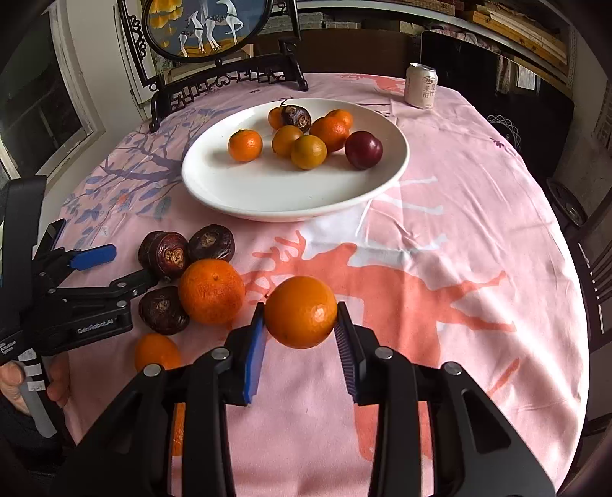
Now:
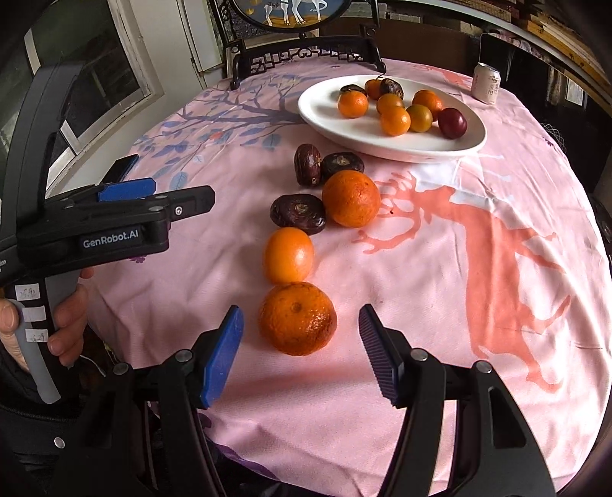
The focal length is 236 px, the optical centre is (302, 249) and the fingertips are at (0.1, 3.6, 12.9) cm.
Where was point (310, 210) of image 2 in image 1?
[170, 308]
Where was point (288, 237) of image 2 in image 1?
[143, 348]
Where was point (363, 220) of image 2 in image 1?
[218, 320]
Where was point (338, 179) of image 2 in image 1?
[185, 278]
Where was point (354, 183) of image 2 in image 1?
[197, 284]
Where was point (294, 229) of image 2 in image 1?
[153, 336]
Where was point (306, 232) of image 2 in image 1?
[167, 333]
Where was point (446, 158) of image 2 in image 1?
[340, 210]
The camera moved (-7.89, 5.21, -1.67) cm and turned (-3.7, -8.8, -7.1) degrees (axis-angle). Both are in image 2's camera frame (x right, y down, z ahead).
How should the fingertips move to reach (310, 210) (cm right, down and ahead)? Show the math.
Same point in image 1: (170, 308)
Lens distortion: too large to triangulate
Depth by eye ≈ 17.7 cm
Right of the camera = (x − centre x) × depth / focal length = (310 − 302) × 17.7 / 236 = 0.6 cm
Down from the camera = (y − centre y) × depth / focal length = (210 − 249) × 17.7 / 236 = -2.9 cm
Offset = (right, down, depth) − fingertips = (0.6, -2.9, 17.7) − (0.1, 3.6, 12.9) = (0.5, -6.5, 4.8) cm
If I closed now, would that point be between the fingertips? no
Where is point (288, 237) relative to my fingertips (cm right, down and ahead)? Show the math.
Same point in image 1: (143, 348)
Lens distortion: too large to triangulate
Depth by eye ≈ 15.3 cm
Right of the camera = (x − centre x) × depth / focal length = (288 − 302) × 15.3 / 236 = -0.9 cm
Down from the camera = (y − centre y) × depth / focal length = (237 − 249) × 15.3 / 236 = -0.8 cm
Offset = (right, down, depth) − fingertips = (-0.9, -0.8, 15.3) − (0.1, 3.6, 12.9) = (-1.0, -4.4, 2.4) cm
If I closed now, would that point be between the fingertips? no
